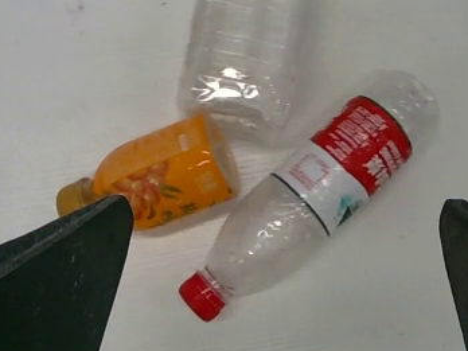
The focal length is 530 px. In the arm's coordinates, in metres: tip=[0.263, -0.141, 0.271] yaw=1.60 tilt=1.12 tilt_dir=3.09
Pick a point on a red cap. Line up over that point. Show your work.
Red cap: pixel (203, 296)
Where the gripper would land: (242, 244)
Offset right in the image: about -0.024 m
Offset up in the image: about -0.034 m
Image right, in the arm's axes = (cos(yaw), sin(yaw)) = (cos(1.60), sin(1.60)) = (-0.029, 1.000)
Image up, in the arm's axes = (-sin(yaw), cos(yaw)) = (-1.000, -0.029)
Move = offset right * image right + offset up * image up = -0.024 * (-0.029, 1.000) + (-0.034) * (-1.000, -0.029) = (0.035, -0.023) m
New position = tip + move = (0.263, -0.141) + (0.035, -0.023) = (0.298, -0.164) m
Length of the move = sqrt(0.035^2 + (-0.023)^2) = 0.042 m
Lined up before the move (within 0.02 m)? 0.042 >= 0.02, so no
